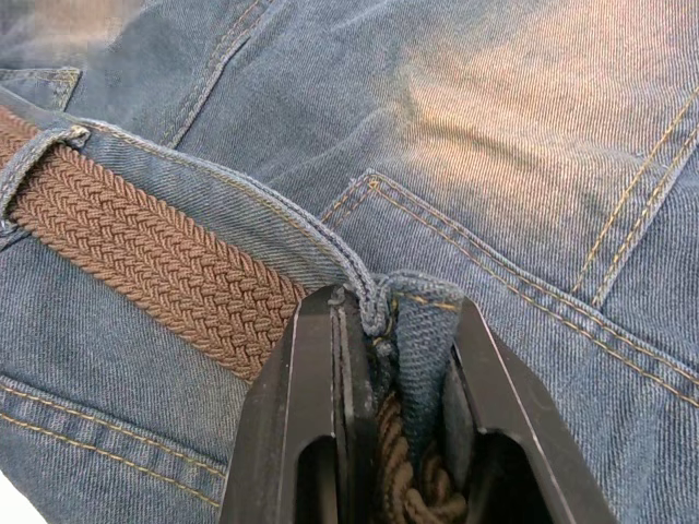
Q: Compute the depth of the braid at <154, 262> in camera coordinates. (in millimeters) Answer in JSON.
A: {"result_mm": 108}
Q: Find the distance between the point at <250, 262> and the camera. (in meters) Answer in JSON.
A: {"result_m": 0.104}
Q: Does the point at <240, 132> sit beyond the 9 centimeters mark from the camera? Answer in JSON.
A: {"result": true}
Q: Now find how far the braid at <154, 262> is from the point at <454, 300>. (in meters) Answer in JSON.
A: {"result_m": 0.078}
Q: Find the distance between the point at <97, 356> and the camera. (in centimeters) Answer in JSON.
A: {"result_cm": 10.8}
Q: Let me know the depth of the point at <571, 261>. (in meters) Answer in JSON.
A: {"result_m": 0.123}
